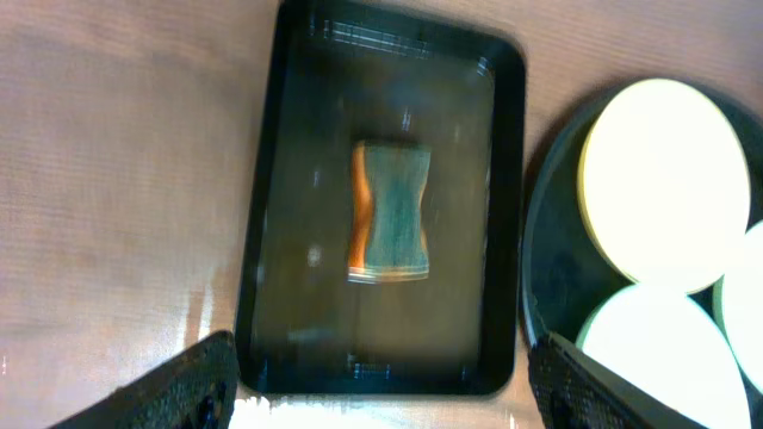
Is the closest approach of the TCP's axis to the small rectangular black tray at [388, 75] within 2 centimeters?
No
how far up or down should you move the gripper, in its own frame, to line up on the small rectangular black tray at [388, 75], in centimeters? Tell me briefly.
The gripper should go 4 centimeters up.
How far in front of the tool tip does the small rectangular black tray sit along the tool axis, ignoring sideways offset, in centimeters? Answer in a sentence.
The forward distance from the fingertips along the gripper's pointing direction to the small rectangular black tray is 25 centimeters.
